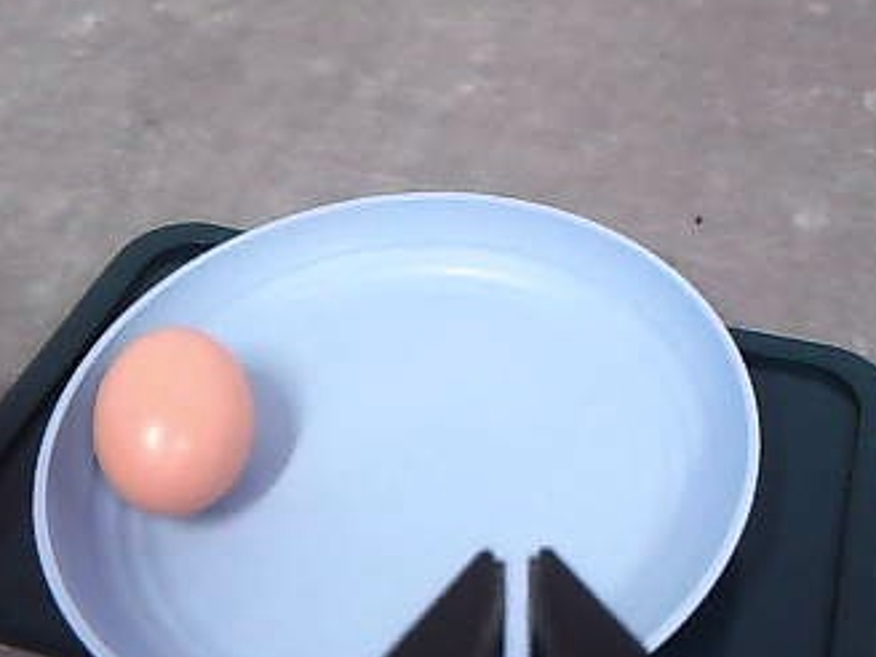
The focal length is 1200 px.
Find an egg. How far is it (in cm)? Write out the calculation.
Position in the image: (172, 412)
Opposite edges: (173, 329), (173, 514)
Size in pixels = 514 - 329 = 185 px
Real size ~ 5.1 cm
Distance = focal length * real size / size in pixels = 1200 * 5.1 / 185 = 33.1 cm
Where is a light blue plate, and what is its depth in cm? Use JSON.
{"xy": [484, 372], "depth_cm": 37.7}
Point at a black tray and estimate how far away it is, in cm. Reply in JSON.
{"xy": [775, 652], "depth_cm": 31.4}
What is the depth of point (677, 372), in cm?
36.2
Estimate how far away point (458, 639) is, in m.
0.10
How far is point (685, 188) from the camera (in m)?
0.46
